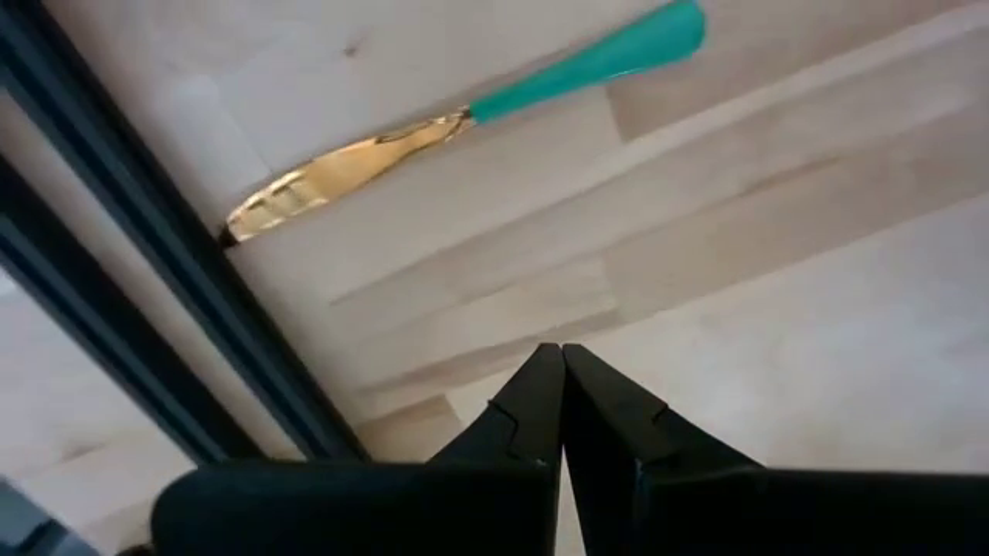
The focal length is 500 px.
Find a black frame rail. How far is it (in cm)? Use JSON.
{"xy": [53, 85], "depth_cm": 18.3}
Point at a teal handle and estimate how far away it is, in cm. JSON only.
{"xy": [660, 39], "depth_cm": 20.5}
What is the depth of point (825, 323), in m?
0.279
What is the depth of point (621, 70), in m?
0.209
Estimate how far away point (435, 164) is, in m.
0.224
